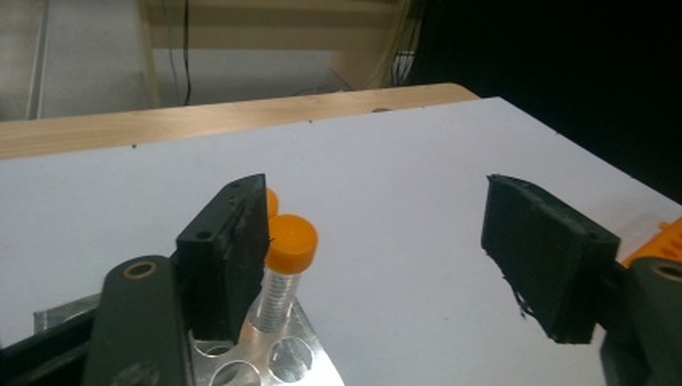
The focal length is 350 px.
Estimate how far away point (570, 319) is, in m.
0.071
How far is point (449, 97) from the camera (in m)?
0.651
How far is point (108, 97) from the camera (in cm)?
164.6
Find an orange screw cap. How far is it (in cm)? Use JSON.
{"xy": [291, 230], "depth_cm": 13.0}
